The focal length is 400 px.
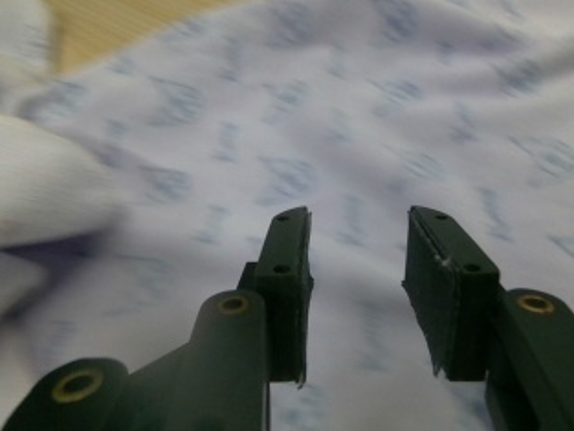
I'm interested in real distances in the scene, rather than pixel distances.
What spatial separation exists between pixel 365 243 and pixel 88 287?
4.77 inches

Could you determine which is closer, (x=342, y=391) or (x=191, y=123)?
(x=342, y=391)

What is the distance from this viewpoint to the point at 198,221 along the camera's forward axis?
18.4 centimetres

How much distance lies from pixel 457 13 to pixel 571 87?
87 mm

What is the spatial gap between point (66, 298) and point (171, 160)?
80 mm

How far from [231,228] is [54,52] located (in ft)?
0.724

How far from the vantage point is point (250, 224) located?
0.179 m

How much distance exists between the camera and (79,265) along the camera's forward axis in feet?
0.611

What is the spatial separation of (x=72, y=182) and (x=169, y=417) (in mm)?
165

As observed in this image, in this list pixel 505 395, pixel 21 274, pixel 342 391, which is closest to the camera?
pixel 505 395

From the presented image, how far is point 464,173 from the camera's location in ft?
0.575

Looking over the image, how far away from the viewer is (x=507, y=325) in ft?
0.210

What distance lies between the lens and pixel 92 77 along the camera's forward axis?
0.872 ft

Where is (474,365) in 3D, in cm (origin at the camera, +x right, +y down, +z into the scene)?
(3.6, 2.9, 7.3)

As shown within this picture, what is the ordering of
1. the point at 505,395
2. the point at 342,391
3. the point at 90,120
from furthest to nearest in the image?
the point at 90,120 → the point at 342,391 → the point at 505,395

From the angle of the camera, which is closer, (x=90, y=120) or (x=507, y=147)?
(x=507, y=147)

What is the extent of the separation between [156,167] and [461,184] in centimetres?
14.9

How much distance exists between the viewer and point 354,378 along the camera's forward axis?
0.137 m

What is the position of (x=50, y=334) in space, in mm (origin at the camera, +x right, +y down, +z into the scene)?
(-97, 49, 173)

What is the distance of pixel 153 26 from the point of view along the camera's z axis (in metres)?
0.293

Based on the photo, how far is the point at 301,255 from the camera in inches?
3.27

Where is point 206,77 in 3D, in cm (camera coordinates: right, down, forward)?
(-4.8, -8.3, 24.6)

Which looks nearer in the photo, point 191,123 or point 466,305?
point 466,305
